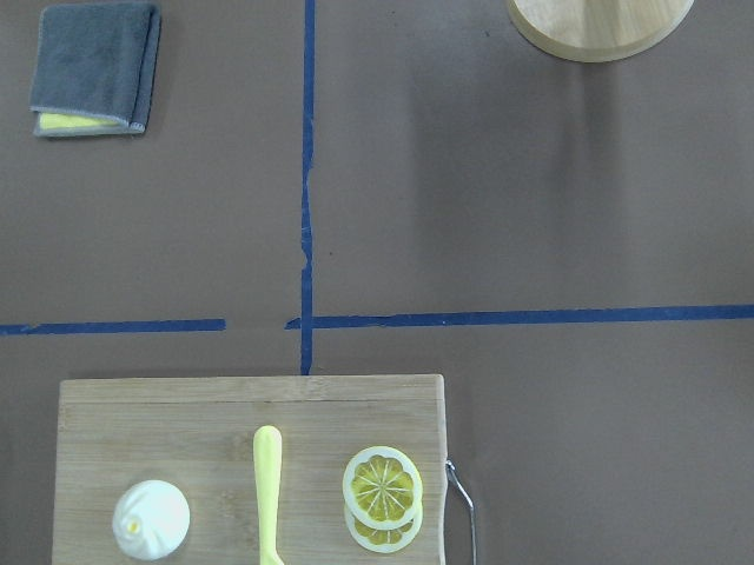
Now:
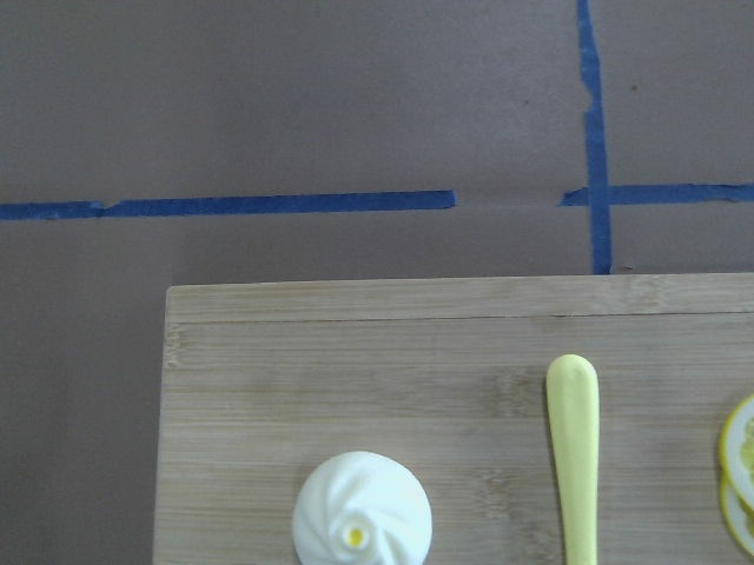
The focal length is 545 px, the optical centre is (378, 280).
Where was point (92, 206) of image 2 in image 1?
[24, 327]
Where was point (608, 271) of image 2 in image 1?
[307, 370]
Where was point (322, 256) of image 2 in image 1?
[150, 359]
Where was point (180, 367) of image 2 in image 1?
[66, 429]
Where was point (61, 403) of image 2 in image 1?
[9, 446]
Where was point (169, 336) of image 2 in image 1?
[60, 410]
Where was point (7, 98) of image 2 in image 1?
out of view
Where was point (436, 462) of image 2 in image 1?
[198, 485]
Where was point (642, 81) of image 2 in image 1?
[335, 249]
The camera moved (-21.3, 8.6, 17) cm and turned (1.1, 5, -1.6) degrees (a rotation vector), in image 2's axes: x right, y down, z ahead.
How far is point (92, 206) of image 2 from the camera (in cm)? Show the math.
In image 1: (24, 327)
Lens distortion: small
Corrected for the turn = (24, 327) rotated by (-1.1, -5, 1.6) degrees = (-50, 330)
Parallax in x = -50 - 92 = -142 px
Pixels from centre = -50 - 378 = -428 px
Depth = (focal length * move right - pixels from centre * move ahead) / parallax = (545 * (-21.3) - (-428) * 17) / (-142) = (-11608.5 - (-7276)) / (-142) = -4332.5 / (-142) = 30.5 cm
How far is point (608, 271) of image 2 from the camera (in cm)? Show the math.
In image 1: (307, 370)
Lens distortion: small
Corrected for the turn = (307, 370) rotated by (-1.1, -5, 1.6) degrees = (255, 380)
Parallax in x = 255 - 608 = -353 px
Pixels from centre = 255 - 378 = -123 px
Depth = (focal length * move right - pixels from centre * move ahead) / parallax = (545 * (-21.3) - (-123) * 17) / (-353) = (-11608.5 - (-2091)) / (-353) = -9517.5 / (-353) = 27.0 cm
